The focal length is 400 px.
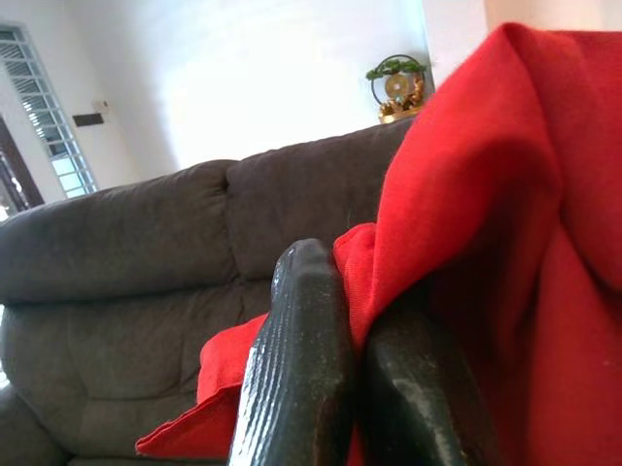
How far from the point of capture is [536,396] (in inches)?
2.61

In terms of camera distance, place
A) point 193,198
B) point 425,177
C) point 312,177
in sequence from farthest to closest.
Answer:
point 193,198, point 312,177, point 425,177

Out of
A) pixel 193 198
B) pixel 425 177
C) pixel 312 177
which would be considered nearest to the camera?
pixel 425 177

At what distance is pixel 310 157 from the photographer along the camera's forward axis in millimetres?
588

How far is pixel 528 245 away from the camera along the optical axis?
0.211 ft

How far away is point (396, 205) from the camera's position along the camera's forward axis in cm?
6.0

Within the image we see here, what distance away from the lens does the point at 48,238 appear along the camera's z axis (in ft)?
2.671

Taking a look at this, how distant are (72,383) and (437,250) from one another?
39.03 inches

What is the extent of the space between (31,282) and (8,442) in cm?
32.7

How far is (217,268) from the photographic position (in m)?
0.705

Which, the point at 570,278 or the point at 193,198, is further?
the point at 193,198

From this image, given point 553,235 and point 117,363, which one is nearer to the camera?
point 553,235

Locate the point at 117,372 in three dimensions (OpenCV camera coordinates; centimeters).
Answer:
(-40.1, 27.9, 79.1)

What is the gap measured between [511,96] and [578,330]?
0.127 ft

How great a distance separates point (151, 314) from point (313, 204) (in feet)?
1.396

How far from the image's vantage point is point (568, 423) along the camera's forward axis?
0.063 m

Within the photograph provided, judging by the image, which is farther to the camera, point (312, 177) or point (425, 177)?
point (312, 177)

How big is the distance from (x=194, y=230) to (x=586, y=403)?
0.679 m

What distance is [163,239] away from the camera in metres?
0.708

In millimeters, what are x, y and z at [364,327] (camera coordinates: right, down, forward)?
(8, 14, 61)

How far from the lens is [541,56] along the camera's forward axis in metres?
0.062

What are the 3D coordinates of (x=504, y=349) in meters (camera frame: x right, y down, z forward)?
(0.034, 0.021, 0.071)

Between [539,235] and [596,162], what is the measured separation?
0.014 meters
